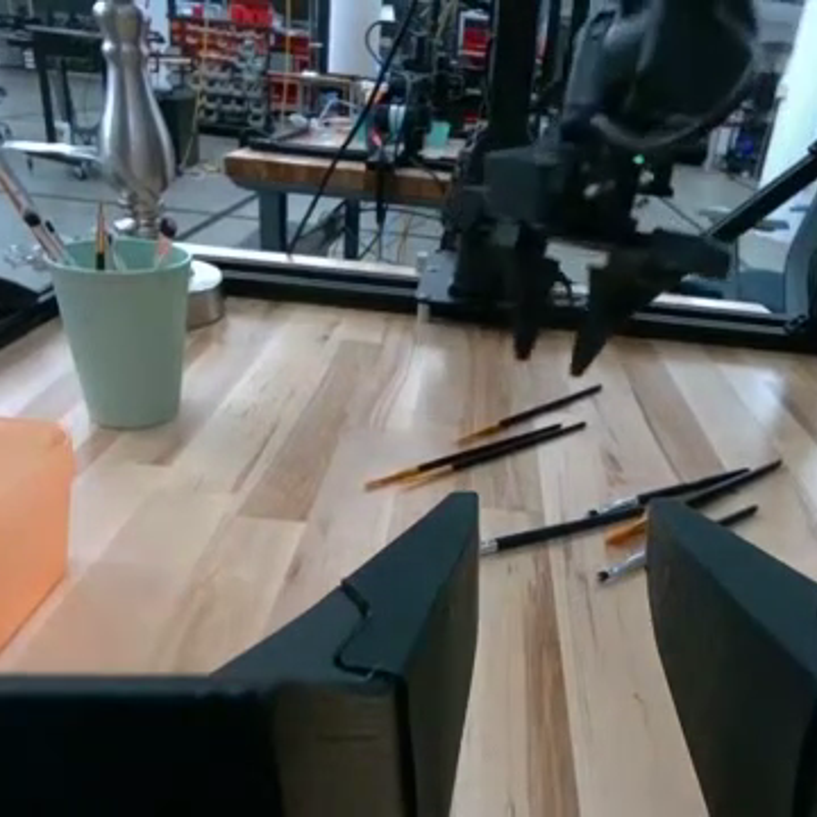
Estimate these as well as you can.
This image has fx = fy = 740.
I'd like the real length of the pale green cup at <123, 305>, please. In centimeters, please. 12.3
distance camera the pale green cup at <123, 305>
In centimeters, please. 43.5
